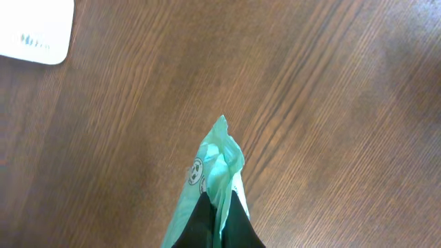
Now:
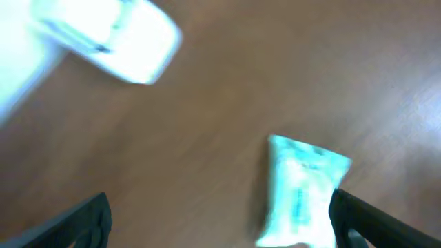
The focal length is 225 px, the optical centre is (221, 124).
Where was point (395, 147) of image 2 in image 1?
[364, 30]
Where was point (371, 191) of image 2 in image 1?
[349, 95]
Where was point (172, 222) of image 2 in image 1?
[141, 204]
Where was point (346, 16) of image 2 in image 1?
out of view
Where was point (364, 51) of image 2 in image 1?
out of view
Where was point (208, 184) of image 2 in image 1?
[162, 152]
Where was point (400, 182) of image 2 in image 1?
[382, 71]
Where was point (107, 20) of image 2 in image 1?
out of view
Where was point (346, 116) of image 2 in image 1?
[292, 12]
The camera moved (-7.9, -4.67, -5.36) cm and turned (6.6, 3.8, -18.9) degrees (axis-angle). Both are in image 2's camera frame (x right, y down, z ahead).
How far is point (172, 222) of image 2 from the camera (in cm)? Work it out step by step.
Match in image 1: (141, 204)
Lens distortion: small
Corrected for the turn = (141, 204) rotated by (-6.6, -3.8, 18.9) degrees = (92, 201)
Disparity in x = 92 - 172 = -80 px
Pixels from centre = 92 - 221 = -129 px
Depth = (focal length × move right - pixels from centre × move ahead) / disparity = (225 × (-7.9) - (-129) × (-5.36)) / (-80) = (-1777.5 - 691.44) / (-80) = -2468.94 / (-80) = 30.9 cm
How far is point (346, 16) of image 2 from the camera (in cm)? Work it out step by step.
Match in image 1: out of view, so can't triangulate
Estimated depth ≈ 29.3 cm
